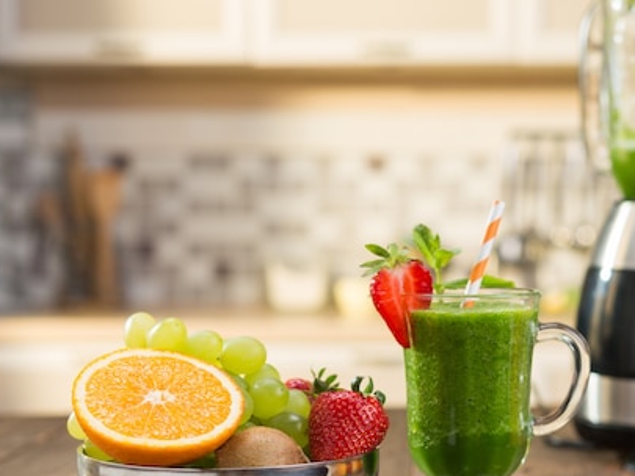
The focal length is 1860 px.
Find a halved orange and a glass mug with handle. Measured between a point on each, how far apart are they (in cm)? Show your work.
Halved orange: at (156, 406), depth ~ 88.8 cm
Glass mug with handle: at (477, 417), depth ~ 96.4 cm
Gap in the image plane ~ 15.6 cm
Depth gap = 96.4 - 88.8 = 7.6 cm
Total distance = sqrt(gap in the image plane**2 + depth gap**2) = sqrt(15.6**2 + 7.6**2) = 17.4 cm
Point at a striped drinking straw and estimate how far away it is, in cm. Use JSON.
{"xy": [485, 249], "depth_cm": 96.5}
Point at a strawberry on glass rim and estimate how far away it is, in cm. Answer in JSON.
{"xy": [413, 279], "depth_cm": 94.6}
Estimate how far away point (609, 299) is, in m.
1.248
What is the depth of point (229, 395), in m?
0.895
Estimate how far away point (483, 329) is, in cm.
96.0
